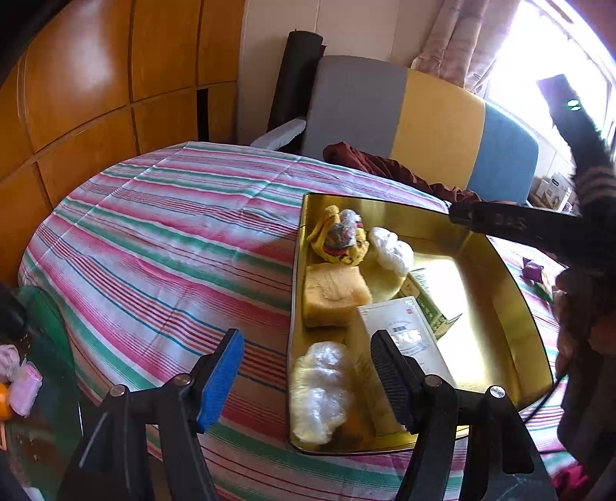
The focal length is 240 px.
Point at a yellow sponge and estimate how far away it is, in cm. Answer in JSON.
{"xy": [334, 289], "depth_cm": 20.1}
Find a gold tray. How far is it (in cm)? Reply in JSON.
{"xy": [495, 345], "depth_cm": 20.8}
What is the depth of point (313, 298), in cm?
19.1
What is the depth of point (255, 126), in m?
1.18
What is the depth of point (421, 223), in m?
0.31
